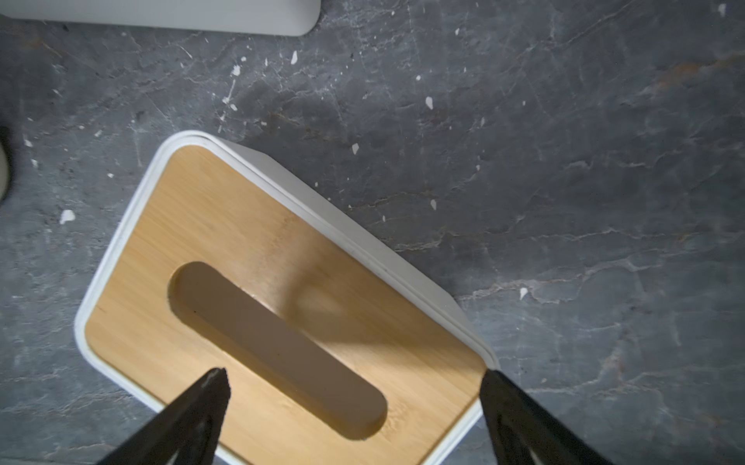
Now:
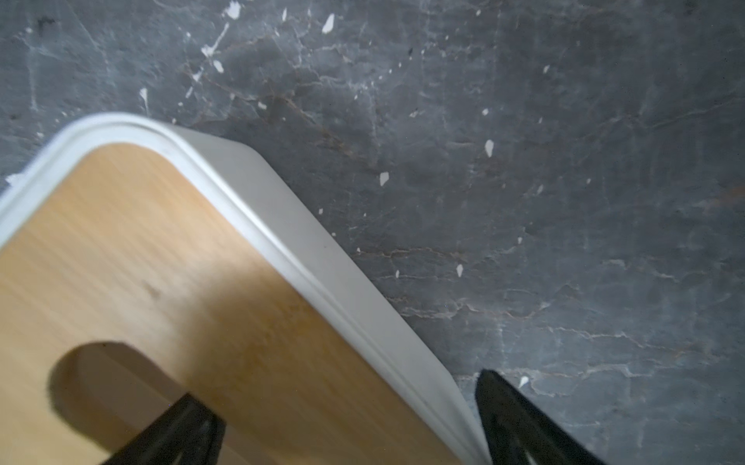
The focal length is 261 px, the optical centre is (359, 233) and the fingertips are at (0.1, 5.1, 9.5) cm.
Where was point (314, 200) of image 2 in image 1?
[310, 177]
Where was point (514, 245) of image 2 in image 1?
[474, 173]
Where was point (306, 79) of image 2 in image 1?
[288, 97]
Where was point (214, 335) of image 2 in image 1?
[246, 247]
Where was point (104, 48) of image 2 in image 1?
[170, 118]
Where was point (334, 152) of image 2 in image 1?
[316, 140]
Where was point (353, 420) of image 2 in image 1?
[341, 291]
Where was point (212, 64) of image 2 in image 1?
[230, 107]
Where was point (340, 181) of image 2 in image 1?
[325, 159]
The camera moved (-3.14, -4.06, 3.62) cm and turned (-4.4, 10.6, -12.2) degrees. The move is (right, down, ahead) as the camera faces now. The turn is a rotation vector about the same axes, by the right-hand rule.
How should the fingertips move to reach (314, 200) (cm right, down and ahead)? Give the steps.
Same point in image 1: (310, 177)
Lens distortion: small
Without the rotation = (310, 177) rotated by (4.4, -10.6, 12.2) degrees = (273, 137)
Parallax in y = 137 - 200 = -63 px
Pixels from centre = 137 - 233 = -96 px
Depth = (focal length × move down - pixels from centre × move ahead) / parallax = (261 × (-4.06) - (-96) × 3.62) / (-63) = (-1059.66 - (-347.52)) / (-63) = -712.14 / (-63) = 11.3 cm
Right of the camera = (x - centre x) × depth / focal length = (314 - 359) × 11.3 / 261 = -1.9 cm
Down from the camera = (y - centre y) × depth / focal length = (200 - 233) × 11.3 / 261 = -1.4 cm
From the fingertips = (right, down, depth) - fingertips = (-1.9, -1.4, 11.3) - (0.1, 5.1, 9.5) = (-2.0, -6.5, 1.8) cm
Between the fingers? no
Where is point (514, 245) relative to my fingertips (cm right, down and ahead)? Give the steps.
Same point in image 1: (474, 173)
Lens distortion: small
Without the rotation = (474, 173) rotated by (4.4, -10.6, 12.2) degrees = (433, 176)
Parallax in x = 433 - 514 = -81 px
Pixels from centre = 433 - 359 = 74 px
Depth = (focal length × move right - pixels from centre × move ahead) / parallax = (261 × (-3.14) - 74 × 3.62) / (-81) = (-819.54 - 267.88) / (-81) = -1087.42 / (-81) = 13.4 cm
Right of the camera = (x - centre x) × depth / focal length = (514 - 359) × 13.4 / 261 = 8.0 cm
Down from the camera = (y - centre y) × depth / focal length = (245 - 233) × 13.4 / 261 = 0.6 cm
From the fingertips = (right, down, depth) - fingertips = (8.0, 0.6, 13.4) - (0.1, 5.1, 9.5) = (7.9, -4.5, 3.9) cm
Between the fingers? no
